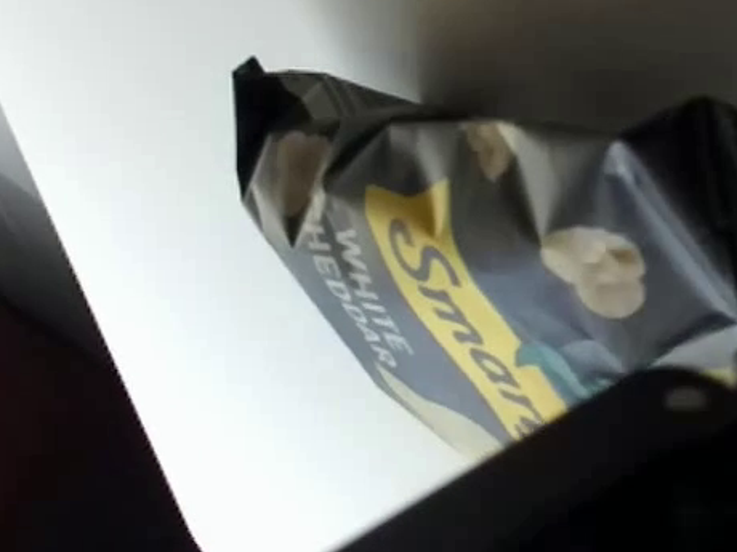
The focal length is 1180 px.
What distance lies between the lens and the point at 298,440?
1.525ft

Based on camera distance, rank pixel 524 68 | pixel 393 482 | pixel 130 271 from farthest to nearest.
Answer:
pixel 130 271 → pixel 393 482 → pixel 524 68

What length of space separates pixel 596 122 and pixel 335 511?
27.7 cm

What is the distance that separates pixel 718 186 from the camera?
162mm

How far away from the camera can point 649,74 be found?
22.2 centimetres

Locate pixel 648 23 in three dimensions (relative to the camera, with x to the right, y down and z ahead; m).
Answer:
(0.052, -0.048, 0.214)

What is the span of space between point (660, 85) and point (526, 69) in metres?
0.036

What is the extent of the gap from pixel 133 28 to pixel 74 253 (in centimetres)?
17.1

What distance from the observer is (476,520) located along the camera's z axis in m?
0.102

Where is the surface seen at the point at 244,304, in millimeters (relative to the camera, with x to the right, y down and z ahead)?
(-41, 9, 427)

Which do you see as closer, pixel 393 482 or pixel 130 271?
pixel 393 482

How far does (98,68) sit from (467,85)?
0.174 m

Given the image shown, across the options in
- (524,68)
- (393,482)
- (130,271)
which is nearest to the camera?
(524,68)

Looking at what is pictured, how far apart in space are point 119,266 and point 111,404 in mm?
977

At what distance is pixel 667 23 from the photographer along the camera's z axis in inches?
8.29

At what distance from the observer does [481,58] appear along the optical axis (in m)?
0.257

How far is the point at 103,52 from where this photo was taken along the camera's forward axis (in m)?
0.390

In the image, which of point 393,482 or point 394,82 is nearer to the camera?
point 394,82

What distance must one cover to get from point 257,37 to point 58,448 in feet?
3.828

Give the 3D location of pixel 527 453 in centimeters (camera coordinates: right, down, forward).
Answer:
(1.5, 1.7, 11.1)

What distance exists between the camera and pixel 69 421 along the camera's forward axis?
143.9 centimetres

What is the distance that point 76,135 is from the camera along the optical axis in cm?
44.6

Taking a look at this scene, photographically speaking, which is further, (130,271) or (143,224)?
(130,271)
